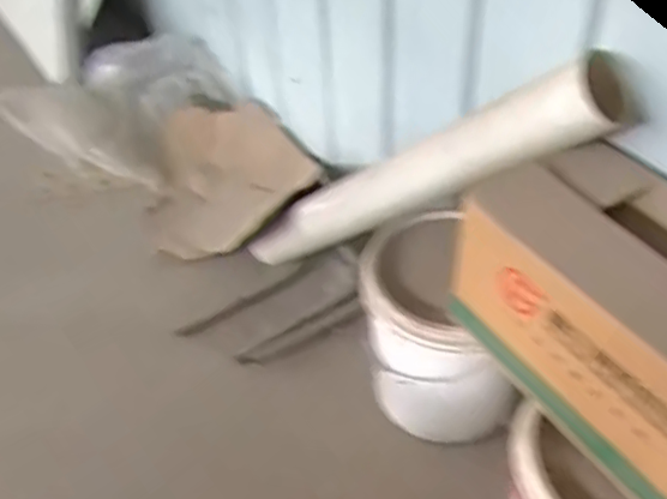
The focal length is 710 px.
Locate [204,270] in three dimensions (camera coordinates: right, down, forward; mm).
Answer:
(-339, 55, 1867)

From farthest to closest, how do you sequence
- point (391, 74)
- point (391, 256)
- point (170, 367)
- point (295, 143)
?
point (295, 143) → point (170, 367) → point (391, 74) → point (391, 256)

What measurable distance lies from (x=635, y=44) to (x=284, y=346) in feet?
3.419

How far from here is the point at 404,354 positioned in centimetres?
132.4

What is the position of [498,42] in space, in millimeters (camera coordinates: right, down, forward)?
(289, -362, 1244)

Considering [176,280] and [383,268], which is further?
[176,280]

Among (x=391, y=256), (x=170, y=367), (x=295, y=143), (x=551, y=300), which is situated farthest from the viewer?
(x=295, y=143)

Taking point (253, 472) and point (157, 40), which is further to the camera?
point (157, 40)

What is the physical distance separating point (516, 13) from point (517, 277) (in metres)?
0.515

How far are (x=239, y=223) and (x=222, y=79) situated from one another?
474 millimetres

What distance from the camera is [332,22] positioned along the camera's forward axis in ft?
5.795

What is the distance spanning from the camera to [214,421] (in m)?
1.763

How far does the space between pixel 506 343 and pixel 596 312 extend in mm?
198

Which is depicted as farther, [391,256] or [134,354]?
[134,354]

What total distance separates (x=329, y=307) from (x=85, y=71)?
117.8cm

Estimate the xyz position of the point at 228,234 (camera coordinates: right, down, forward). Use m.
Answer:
(-0.354, -0.051, 2.397)

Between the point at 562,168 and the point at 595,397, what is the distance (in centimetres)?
33.0

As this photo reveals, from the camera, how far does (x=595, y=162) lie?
101.8 cm

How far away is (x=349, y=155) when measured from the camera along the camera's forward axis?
6.652 ft

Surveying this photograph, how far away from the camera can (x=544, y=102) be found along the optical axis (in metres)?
0.994

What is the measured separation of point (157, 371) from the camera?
1.695 meters

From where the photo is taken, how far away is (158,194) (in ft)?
7.082

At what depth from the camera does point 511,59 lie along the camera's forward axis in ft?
4.158
